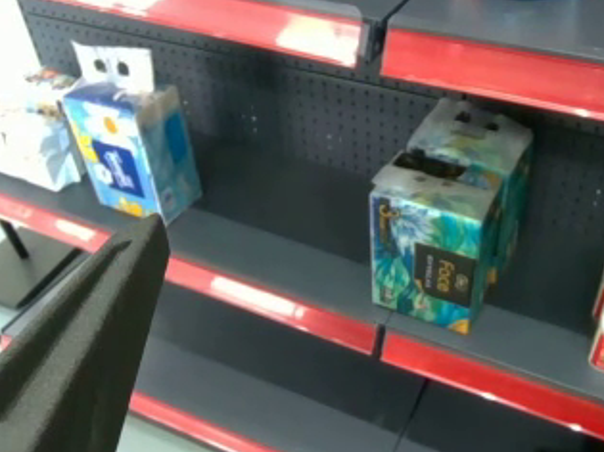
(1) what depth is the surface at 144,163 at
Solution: 888 mm from the camera.
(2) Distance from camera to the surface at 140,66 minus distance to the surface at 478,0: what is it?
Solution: About 305 mm further away.
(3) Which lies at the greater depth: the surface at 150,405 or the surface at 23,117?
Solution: Looks like the surface at 150,405.
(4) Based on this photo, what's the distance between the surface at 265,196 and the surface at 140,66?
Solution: Close to 269 mm.
